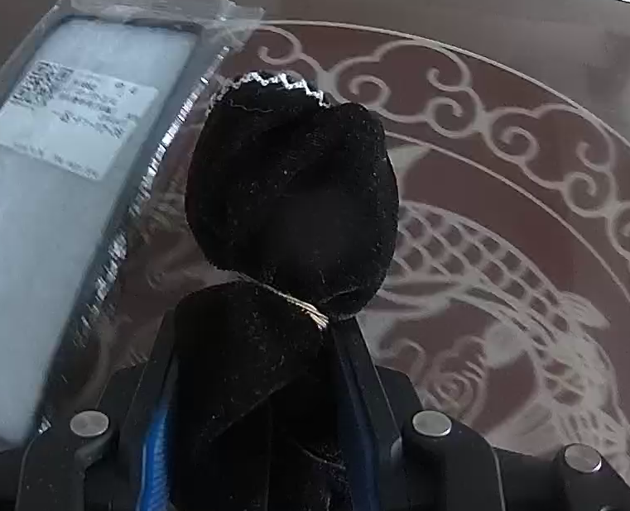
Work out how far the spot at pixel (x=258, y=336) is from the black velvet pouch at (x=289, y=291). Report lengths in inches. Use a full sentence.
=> The real-world distance between the spot at pixel (x=258, y=336) and the black velvet pouch at (x=289, y=291) is approximately 0.5 inches.
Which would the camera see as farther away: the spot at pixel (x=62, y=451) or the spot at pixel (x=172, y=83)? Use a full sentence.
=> Out of the spot at pixel (x=62, y=451) and the spot at pixel (x=172, y=83), the one further from the camera is the spot at pixel (x=172, y=83).
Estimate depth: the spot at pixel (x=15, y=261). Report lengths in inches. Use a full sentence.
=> The camera is separated from the spot at pixel (x=15, y=261) by 5.0 inches.
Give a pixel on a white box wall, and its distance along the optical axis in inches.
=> I don't see any white box wall in this image.
